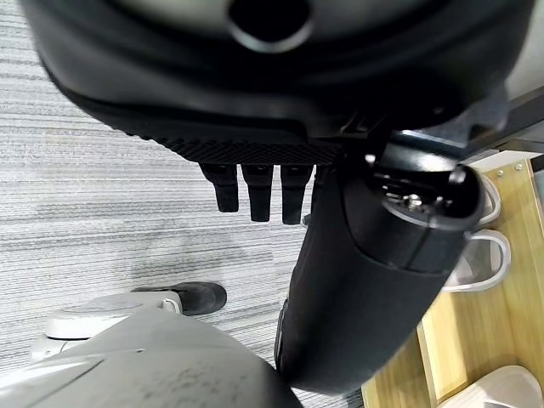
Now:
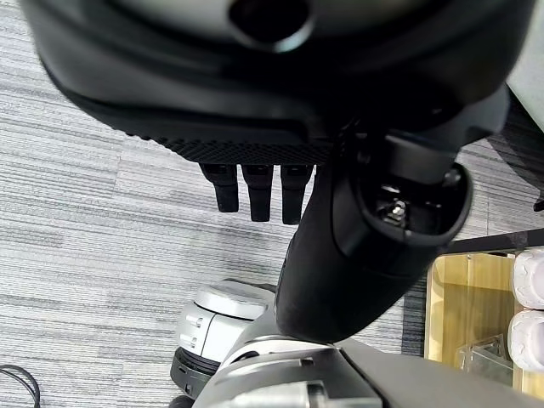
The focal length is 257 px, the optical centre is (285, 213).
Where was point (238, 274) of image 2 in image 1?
[147, 279]
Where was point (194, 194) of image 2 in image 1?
[70, 205]
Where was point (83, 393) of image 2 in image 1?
out of view
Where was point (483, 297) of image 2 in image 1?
hidden
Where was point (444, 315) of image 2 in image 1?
hidden
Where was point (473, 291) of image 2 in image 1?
hidden
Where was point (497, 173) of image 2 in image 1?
hidden
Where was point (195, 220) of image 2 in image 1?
[78, 234]
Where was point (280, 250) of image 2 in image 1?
[189, 242]
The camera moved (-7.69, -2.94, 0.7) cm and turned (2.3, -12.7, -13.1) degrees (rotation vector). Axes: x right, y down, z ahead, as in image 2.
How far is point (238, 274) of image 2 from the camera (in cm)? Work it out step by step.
Match in image 1: (147, 279)
Lens distortion: small
With the camera's turn undone = (147, 279) rotated by (-2.3, 12.7, 13.1) degrees = (201, 259)
Shift in x = 201 - 238 = -37 px
Pixels from centre = 201 - 285 = -84 px
Depth = (focal length * move right - pixels from centre * move ahead) / shift = (257 * (-7.69) - (-84) * 0.7) / (-37) = (-1976.33 - (-58.8)) / (-37) = -1917.53 / (-37) = 51.8 cm
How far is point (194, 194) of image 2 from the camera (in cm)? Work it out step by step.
Match in image 1: (70, 205)
Lens distortion: small
With the camera's turn undone = (70, 205) rotated by (-2.3, 12.7, 13.1) degrees = (158, 180)
Shift in x = 158 - 194 = -36 px
Pixels from centre = 158 - 285 = -127 px
Depth = (focal length * move right - pixels from centre * move ahead) / shift = (257 * (-7.69) - (-127) * 0.7) / (-36) = (-1976.33 - (-88.9)) / (-36) = -1887.43 / (-36) = 52.4 cm
